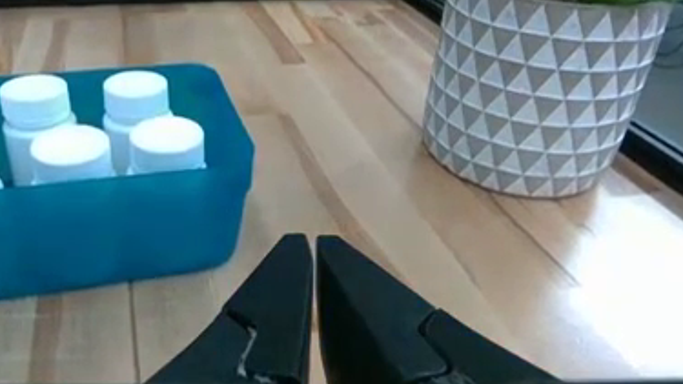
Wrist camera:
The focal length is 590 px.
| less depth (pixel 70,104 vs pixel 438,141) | Pixel 70,104 |
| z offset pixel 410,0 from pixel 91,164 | 0.50 m |
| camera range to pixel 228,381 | 0.06 m |
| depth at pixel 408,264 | 0.33 m |
